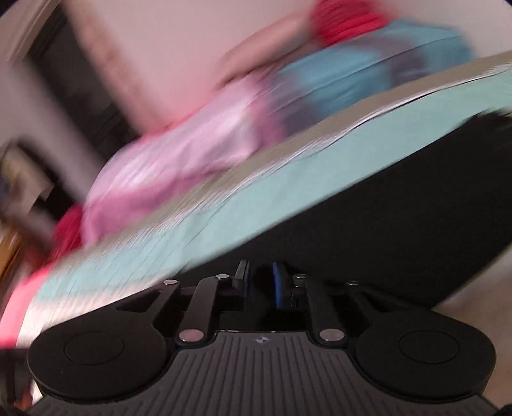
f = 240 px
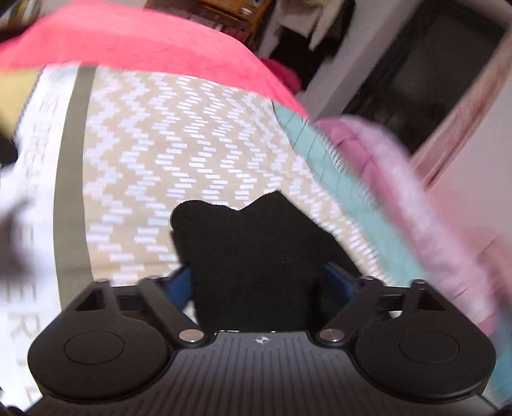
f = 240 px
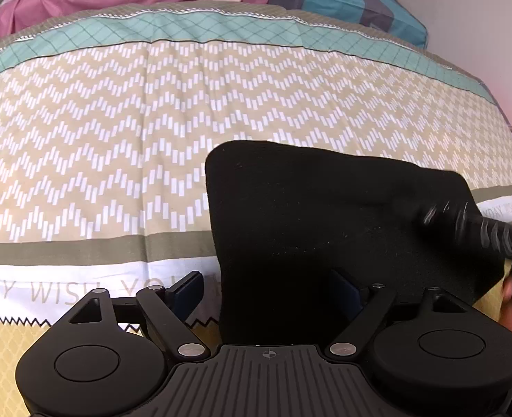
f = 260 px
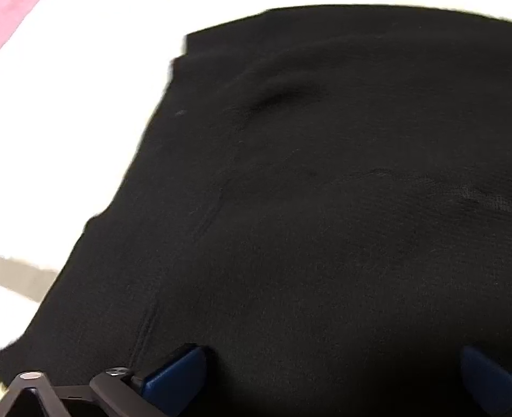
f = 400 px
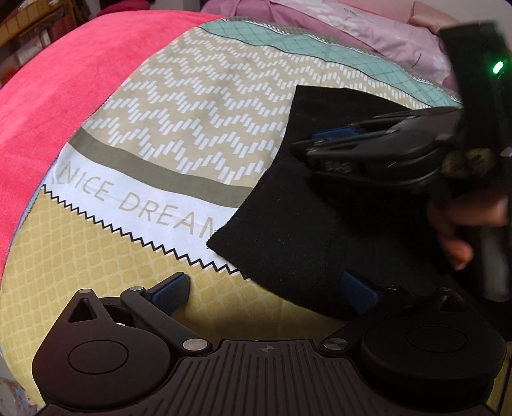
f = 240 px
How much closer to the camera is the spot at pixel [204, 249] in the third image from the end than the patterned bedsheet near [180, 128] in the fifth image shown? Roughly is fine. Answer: 3 centimeters.
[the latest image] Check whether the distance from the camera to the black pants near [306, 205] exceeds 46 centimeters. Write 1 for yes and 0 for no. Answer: 0
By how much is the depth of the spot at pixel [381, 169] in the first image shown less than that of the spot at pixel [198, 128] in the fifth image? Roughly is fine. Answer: 6 centimeters.
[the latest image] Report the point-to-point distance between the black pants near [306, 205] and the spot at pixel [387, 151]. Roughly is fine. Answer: Around 8 centimeters.
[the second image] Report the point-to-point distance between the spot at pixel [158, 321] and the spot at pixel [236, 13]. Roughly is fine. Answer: Around 173 centimeters.
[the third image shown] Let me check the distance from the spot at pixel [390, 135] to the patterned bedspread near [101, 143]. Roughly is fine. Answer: Around 34 centimeters.
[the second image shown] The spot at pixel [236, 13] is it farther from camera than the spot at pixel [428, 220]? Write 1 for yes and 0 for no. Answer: 1
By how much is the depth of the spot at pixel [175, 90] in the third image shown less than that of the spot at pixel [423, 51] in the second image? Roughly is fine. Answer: 91 centimeters.
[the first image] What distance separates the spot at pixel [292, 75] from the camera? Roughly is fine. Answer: Around 71 centimeters.
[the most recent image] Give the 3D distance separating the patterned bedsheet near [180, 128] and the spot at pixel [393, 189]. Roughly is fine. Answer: Around 20 centimeters.
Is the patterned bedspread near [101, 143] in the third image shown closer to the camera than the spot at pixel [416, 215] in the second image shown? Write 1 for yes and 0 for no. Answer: 1
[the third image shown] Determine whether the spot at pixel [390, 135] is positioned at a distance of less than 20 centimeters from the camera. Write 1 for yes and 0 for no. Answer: 0
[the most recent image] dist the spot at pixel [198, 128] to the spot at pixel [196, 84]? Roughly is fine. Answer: Around 8 centimeters.
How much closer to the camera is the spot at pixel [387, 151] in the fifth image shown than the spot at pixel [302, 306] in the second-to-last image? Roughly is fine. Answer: 3 centimeters.
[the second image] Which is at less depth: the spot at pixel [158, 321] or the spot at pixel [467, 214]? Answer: The spot at pixel [158, 321].
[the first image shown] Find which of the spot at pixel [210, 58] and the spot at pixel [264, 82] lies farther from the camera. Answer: The spot at pixel [210, 58].
